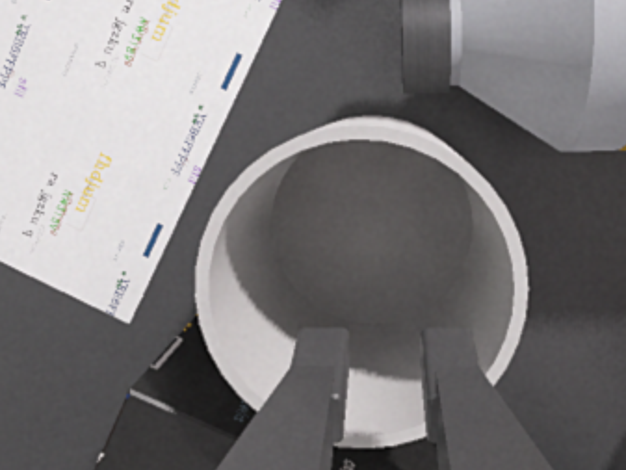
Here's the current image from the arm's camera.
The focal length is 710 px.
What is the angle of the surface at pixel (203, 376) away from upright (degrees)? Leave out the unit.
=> 0
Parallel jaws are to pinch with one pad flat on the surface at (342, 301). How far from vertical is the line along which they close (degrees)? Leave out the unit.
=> 0
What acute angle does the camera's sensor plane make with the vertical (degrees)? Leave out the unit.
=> 77
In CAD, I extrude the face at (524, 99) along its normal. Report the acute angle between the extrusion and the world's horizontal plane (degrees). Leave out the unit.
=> 33
